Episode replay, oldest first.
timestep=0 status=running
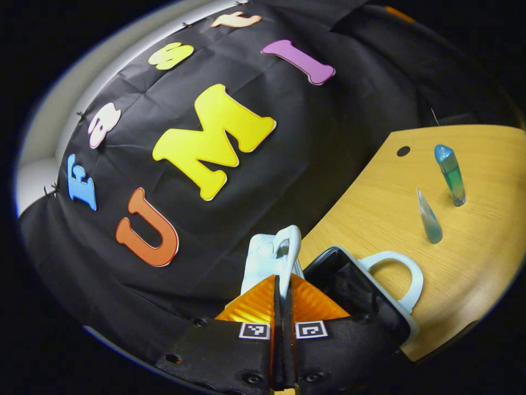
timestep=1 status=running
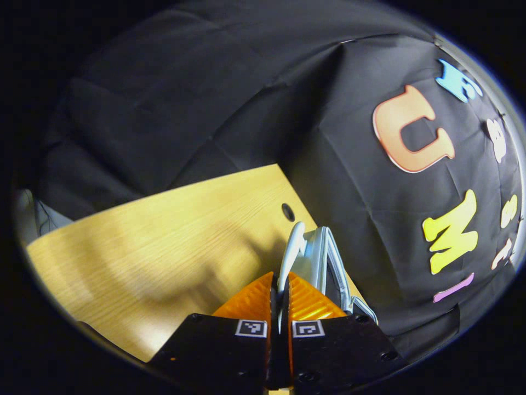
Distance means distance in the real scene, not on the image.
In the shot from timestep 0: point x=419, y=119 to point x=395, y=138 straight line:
192 mm
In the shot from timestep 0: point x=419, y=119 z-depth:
451 mm
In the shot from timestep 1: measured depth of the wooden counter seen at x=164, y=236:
156 mm
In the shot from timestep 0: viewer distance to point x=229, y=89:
478 mm
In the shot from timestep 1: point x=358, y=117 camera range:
419 mm
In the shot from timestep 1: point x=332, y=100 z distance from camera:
418 mm
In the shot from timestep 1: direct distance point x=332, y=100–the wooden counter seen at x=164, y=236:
544 mm
